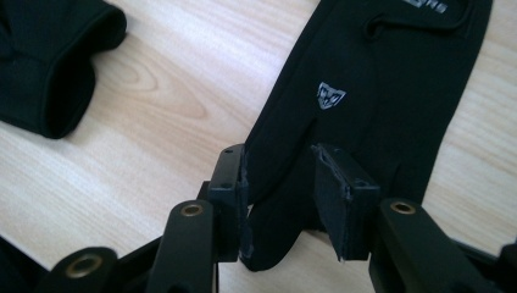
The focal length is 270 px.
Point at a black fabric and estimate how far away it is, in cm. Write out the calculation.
Position in the image: (368, 88)
Edges: (269, 96), (435, 159)
Size in pixels = sqrt((435 - 269)**2 + (159 - 96)**2) = 178 px
Real size ~ 10.2 cm
Distance from the camera = focal length * real size / size in pixels = 270 * 10.2 / 178 = 15.5 cm
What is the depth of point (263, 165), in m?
0.150
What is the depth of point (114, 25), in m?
0.161
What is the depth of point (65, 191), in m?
0.152
